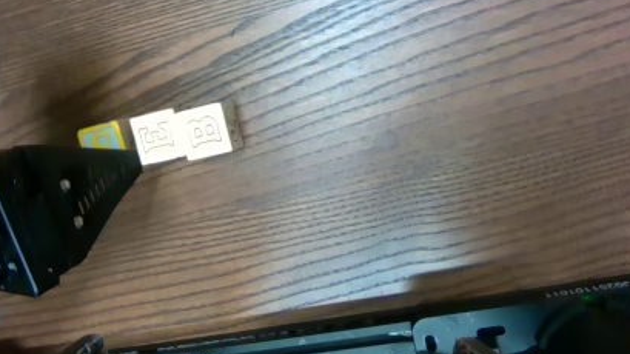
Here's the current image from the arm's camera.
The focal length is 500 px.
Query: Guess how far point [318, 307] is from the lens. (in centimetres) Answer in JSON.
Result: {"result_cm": 34.3}
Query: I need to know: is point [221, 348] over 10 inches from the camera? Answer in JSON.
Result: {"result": true}
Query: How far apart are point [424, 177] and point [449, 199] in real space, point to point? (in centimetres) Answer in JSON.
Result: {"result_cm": 2.0}
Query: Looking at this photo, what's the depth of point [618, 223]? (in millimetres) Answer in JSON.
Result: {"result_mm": 307}
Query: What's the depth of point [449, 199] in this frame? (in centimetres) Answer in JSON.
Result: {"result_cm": 31.7}
